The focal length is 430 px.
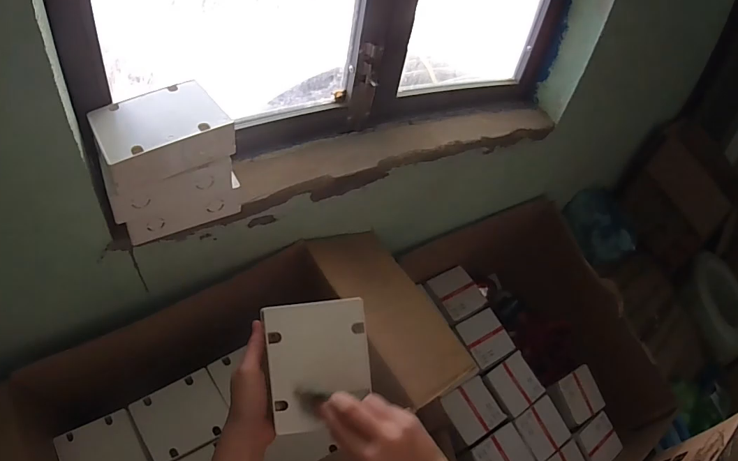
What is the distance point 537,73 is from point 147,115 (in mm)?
718

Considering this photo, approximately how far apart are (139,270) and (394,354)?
0.338 metres

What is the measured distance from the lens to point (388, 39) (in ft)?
1.845

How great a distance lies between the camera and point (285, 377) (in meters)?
0.405

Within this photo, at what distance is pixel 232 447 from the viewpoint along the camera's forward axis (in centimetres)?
37.6

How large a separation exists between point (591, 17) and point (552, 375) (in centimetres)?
84.0

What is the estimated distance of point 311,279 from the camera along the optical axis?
2.020ft

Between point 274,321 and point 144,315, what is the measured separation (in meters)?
0.206

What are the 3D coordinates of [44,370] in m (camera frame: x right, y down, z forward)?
(-0.407, 0.177, 0.412)

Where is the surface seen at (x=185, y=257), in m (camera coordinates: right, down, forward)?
(-0.226, 0.032, 0.498)

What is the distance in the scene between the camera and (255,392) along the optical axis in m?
0.395

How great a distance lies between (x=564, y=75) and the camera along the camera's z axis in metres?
0.761

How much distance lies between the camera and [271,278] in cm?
59.0

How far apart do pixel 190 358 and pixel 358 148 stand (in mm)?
385

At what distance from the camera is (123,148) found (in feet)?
1.156

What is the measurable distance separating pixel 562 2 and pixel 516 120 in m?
0.254

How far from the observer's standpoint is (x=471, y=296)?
99.4cm

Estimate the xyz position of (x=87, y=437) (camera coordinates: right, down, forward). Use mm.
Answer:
(-389, 297, 464)
